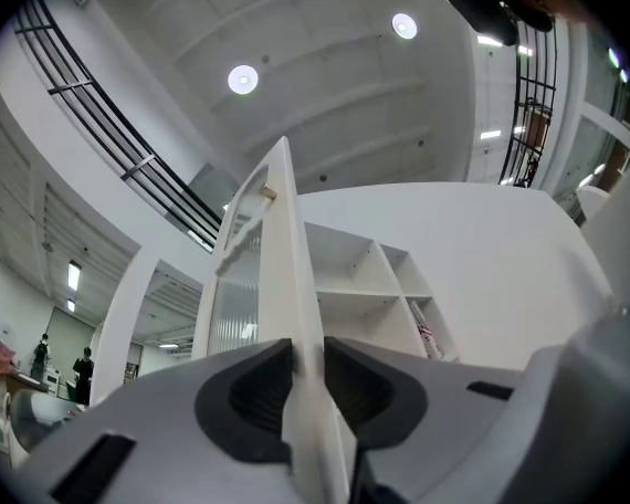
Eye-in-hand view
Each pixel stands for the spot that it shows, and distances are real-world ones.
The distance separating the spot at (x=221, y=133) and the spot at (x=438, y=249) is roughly 4.49m.
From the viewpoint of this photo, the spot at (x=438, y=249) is 0.97m away.
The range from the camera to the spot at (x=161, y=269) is 1.35m.
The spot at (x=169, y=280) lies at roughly 1.53m from the camera.
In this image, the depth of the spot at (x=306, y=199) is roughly 2.15m.
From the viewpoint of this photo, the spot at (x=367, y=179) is 4.79m away.
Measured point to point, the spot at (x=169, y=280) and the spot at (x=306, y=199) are 1.97m apart.
